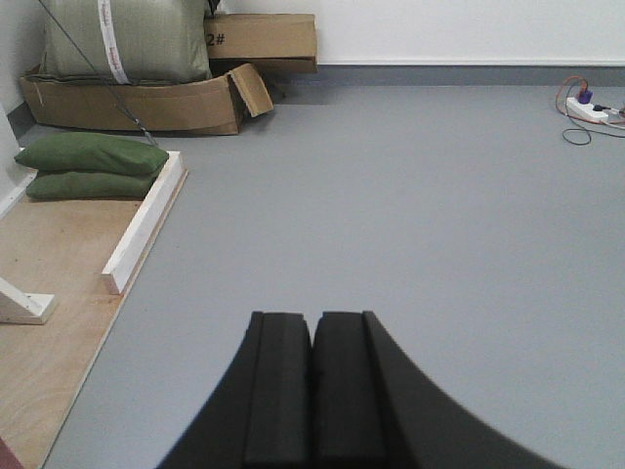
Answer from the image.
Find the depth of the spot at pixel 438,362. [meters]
1.18
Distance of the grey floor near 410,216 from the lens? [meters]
1.64
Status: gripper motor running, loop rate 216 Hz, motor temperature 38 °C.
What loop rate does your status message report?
216 Hz
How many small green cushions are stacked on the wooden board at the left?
There are two small green cushions stacked there.
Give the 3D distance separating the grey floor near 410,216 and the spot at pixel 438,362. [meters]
0.59
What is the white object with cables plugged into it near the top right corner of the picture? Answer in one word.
Powerstrip
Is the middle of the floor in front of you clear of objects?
Yes, the middle of the floor is clear.
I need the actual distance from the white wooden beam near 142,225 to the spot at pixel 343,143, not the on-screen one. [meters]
0.93
